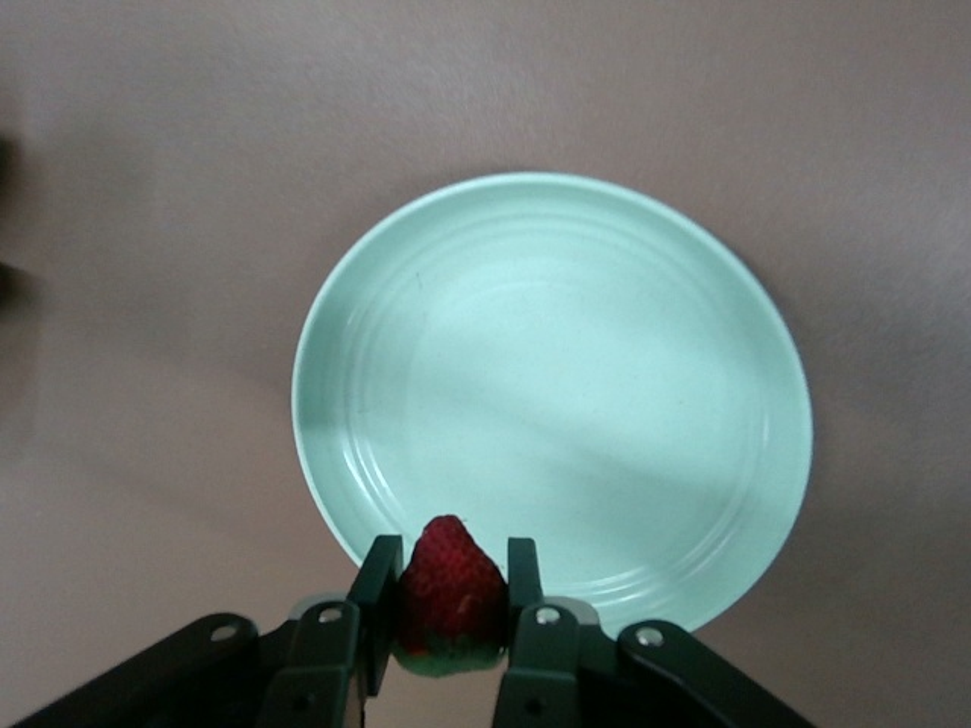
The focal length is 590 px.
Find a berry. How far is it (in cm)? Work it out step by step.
Location: (451, 596)
Edges: (446, 673), (460, 520)
Size in the image = √((460 − 446)² + (673 − 520)²) = 154 px
True size ≈ 3.6 cm
Distance = focal length × true size ÷ size in the image = 590 × 3.6 ÷ 154 = 13.8 cm
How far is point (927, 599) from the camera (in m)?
0.234
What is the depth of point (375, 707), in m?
0.322
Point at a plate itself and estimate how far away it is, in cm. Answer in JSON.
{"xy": [607, 381], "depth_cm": 23.4}
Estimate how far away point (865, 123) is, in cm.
19.3
